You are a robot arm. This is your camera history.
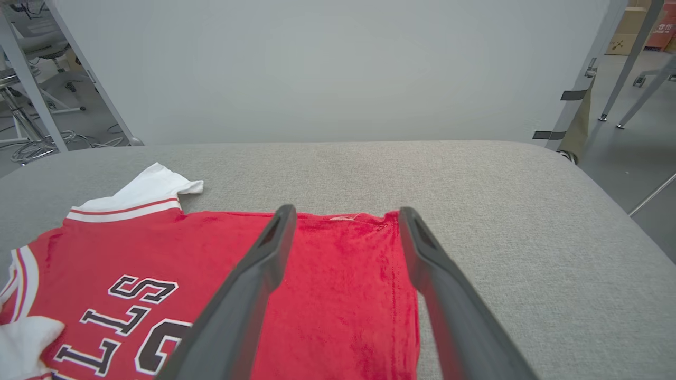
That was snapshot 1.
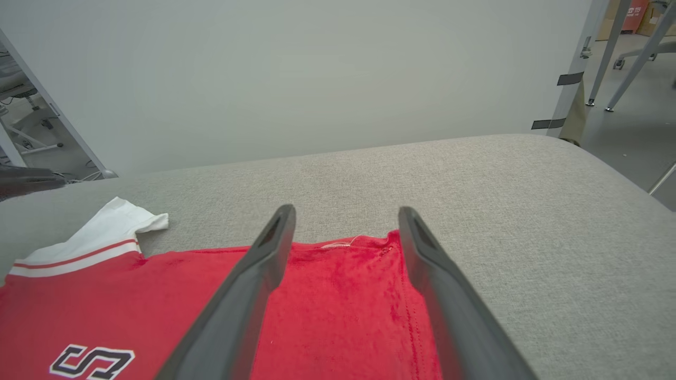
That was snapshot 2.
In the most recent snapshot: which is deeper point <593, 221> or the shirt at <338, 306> point <593, 221>
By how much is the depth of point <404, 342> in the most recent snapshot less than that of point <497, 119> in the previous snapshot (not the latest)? 41 cm
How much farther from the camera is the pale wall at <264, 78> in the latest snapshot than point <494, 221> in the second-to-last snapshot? 26 cm
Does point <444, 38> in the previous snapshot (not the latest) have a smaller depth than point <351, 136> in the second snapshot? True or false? true
